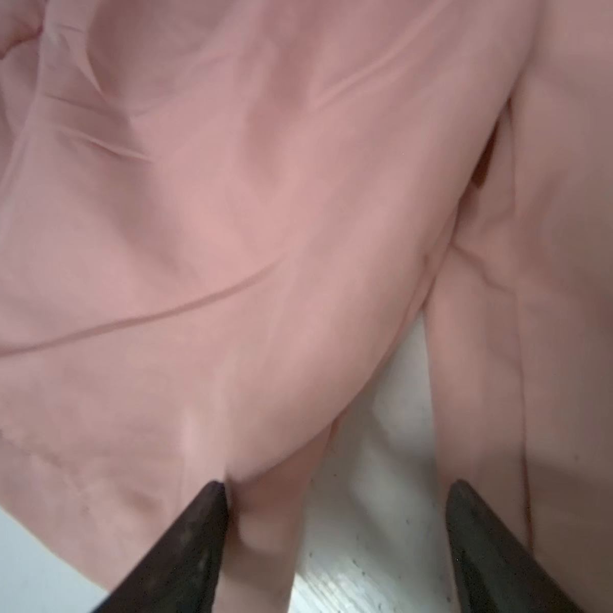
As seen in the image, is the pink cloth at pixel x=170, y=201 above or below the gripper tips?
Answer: above
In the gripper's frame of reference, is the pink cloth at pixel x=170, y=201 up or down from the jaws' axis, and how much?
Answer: up: 6.0 cm
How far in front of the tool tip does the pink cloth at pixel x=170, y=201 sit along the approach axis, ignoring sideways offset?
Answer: 7.6 cm
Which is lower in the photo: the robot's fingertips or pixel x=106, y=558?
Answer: pixel x=106, y=558
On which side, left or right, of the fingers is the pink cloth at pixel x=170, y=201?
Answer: left
